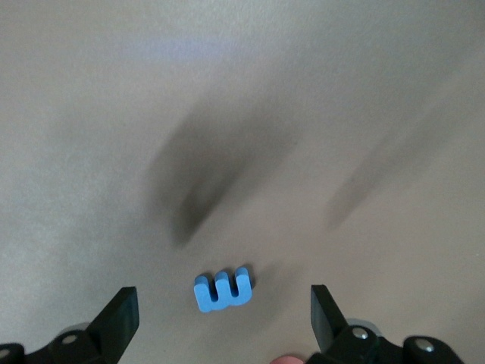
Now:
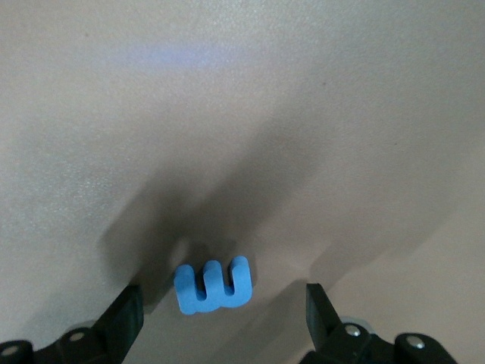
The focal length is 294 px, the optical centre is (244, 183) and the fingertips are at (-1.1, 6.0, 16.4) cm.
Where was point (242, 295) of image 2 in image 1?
[245, 295]
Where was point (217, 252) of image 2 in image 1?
[224, 265]
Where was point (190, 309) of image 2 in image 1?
[206, 308]
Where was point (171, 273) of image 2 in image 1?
[191, 282]
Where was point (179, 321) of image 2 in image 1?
[199, 318]
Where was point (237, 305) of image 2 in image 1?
[241, 304]
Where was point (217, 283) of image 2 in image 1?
[225, 288]
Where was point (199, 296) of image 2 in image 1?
[213, 299]
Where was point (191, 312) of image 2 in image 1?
[207, 310]
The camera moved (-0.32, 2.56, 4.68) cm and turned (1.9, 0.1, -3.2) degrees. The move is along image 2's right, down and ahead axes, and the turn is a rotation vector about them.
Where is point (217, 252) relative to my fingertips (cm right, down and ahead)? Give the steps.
Match in image 1: (224, 265)
Lens distortion: small
Corrected for the turn = (224, 265) rotated by (-1.9, -0.1, 3.2) degrees = (218, 274)
Disparity in y = 274 − 252 = 22 px
Pixels from centre = 274 − 183 = 91 px
Depth = (focal length × move down − pixels from centre × move ahead) ÷ disparity = (294 × 2.56 − 91 × 4.68) ÷ 22 = (752.64 − 425.88) ÷ 22 = 326.76 ÷ 22 = 14.9 cm
Right of the camera = (x − centre x) × depth ÷ focal length = (217 − 244) × 14.9 ÷ 294 = -1.4 cm
Down from the camera = (y − centre y) × depth ÷ focal length = (252 − 183) × 14.9 ÷ 294 = 3.5 cm
From the fingertips = (right, down, depth) − fingertips = (-1.4, 3.5, 14.9) − (-1.1, 6.0, 16.4) = (-0.3, -2.5, -1.5) cm
Would closing now pinch that exact spot? no
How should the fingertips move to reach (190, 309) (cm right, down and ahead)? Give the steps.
Match in image 1: (206, 308)
Lens distortion: small
Corrected for the turn = (206, 308) rotated by (-1.9, -0.1, 3.2) degrees = (198, 317)
Disparity in x = 198 − 190 = 8 px, too small to triangulate
Depth by eye ≈ 14.4 cm
Right of the camera = (x − centre x) × depth ÷ focal length = (190 − 244) × 14.4 ÷ 294 = -2.6 cm
Down from the camera = (y − centre y) × depth ÷ focal length = (309 − 183) × 14.4 ÷ 294 = 6.2 cm
From the fingertips = (right, down, depth) − fingertips = (-2.6, 6.2, 14.4) − (-1.1, 6.0, 16.4) = (-1.5, 0.2, -2.0) cm
Would closing now pinch that exact spot? yes
